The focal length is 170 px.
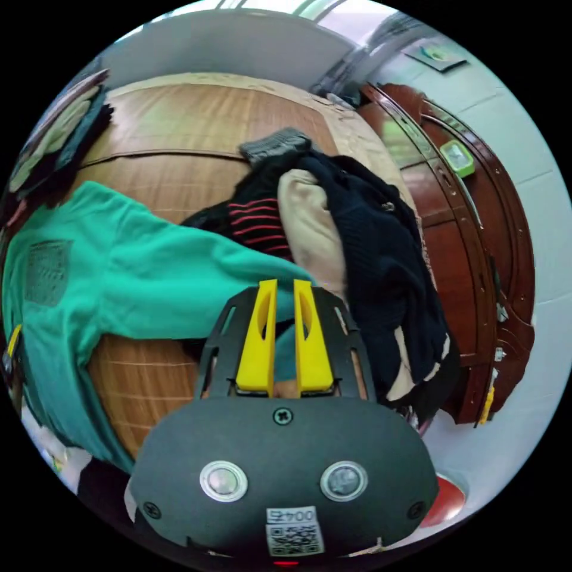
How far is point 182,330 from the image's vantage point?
0.636ft

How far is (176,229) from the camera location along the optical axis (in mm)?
205

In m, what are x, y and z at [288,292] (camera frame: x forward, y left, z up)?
(0.238, 0.001, -0.003)

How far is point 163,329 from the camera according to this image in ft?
0.610

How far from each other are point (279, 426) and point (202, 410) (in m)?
0.026

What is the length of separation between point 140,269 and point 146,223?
0.250ft

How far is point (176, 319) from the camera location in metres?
0.190

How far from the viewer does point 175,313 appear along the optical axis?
0.608 feet

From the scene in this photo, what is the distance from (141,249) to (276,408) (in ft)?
0.885

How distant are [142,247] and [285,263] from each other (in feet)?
0.717

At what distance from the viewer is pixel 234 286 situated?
0.220 meters

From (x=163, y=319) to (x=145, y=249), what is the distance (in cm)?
10.5

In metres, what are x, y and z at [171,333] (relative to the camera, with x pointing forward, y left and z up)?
(0.191, 0.160, -0.060)

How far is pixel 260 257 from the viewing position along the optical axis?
213 millimetres

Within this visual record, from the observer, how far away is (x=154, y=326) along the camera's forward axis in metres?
0.181

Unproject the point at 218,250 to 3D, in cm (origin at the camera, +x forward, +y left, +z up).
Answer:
(21.4, 9.6, 5.5)

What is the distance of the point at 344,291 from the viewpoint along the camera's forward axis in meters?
0.255
